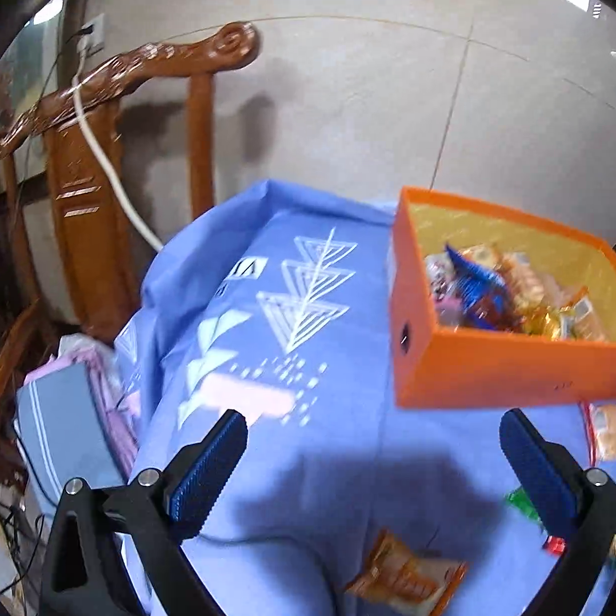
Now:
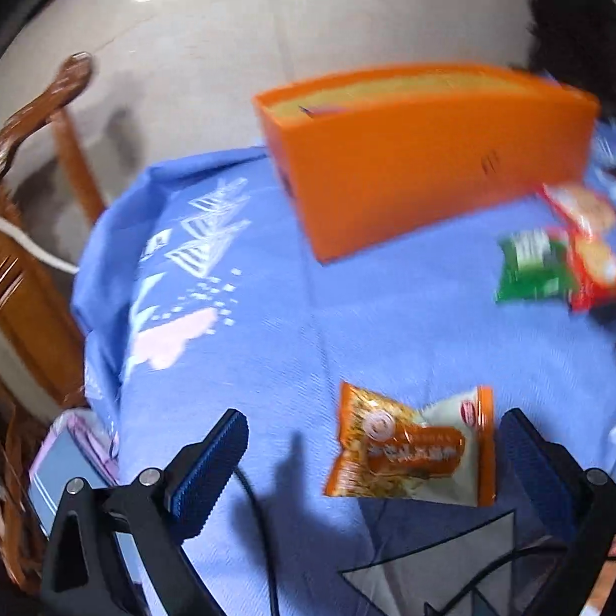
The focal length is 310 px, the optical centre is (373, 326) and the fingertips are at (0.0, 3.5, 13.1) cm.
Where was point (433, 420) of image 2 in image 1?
[426, 571]
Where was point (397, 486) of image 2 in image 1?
[386, 599]
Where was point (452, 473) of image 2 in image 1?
[420, 602]
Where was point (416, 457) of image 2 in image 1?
[406, 587]
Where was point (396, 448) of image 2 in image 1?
[396, 578]
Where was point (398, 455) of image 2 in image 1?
[396, 582]
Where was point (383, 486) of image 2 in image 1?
[377, 596]
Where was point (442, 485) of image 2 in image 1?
[411, 606]
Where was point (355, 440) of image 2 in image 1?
[375, 568]
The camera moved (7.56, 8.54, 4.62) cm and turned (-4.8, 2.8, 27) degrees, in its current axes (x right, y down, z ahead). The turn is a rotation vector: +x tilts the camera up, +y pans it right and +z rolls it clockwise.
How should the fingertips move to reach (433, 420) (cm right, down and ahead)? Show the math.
In image 1: (426, 571)
Lens distortion: too large to triangulate
Depth ~ 14.0 cm
Right of the camera ~ 2.8 cm
Down from the camera ~ 4.4 cm
Offset = (right, down, depth) - fingertips = (2.8, 4.4, 14.0) - (0.0, 3.5, 13.1) = (2.8, 0.9, 0.9) cm
Would closing now pinch that exact spot? maybe
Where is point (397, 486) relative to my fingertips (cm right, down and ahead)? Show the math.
In image 1: (386, 599)
Lens distortion: too large to triangulate
Depth ~ 12.6 cm
Right of the camera ~ 1.1 cm
Down from the camera ~ 7.2 cm
Offset = (right, down, depth) - fingertips = (1.1, 7.2, 12.6) - (0.0, 3.5, 13.1) = (1.1, 3.7, -0.5) cm
Would closing now pinch that exact spot? no
